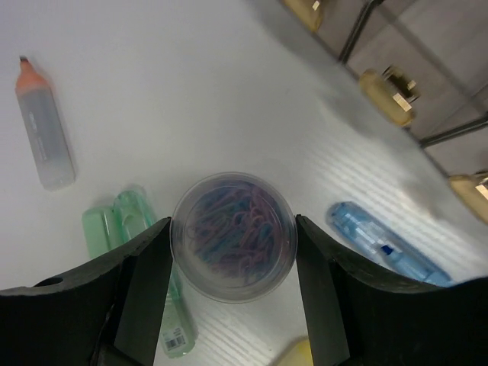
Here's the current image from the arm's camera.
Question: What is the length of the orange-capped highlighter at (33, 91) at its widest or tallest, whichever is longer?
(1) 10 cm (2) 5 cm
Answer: (1)

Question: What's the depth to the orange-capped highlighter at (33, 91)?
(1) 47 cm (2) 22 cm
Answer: (2)

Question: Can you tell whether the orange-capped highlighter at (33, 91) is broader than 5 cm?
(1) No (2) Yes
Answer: (1)

